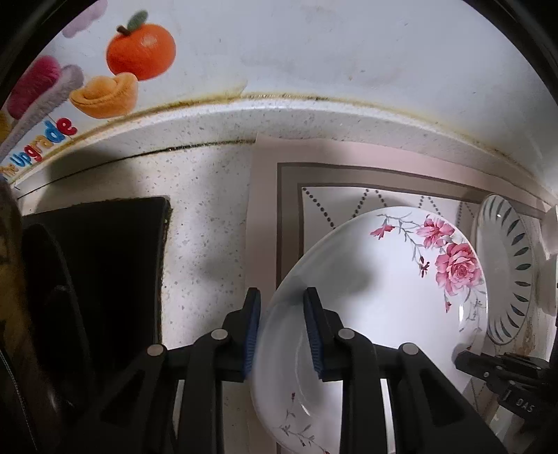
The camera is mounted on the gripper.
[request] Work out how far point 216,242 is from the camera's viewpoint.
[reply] 16.9 centimeters.
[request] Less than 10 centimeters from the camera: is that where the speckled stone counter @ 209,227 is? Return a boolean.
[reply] False
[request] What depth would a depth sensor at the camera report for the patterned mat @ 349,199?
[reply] 17.3 centimeters.
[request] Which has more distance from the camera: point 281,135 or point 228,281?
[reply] Point 281,135.
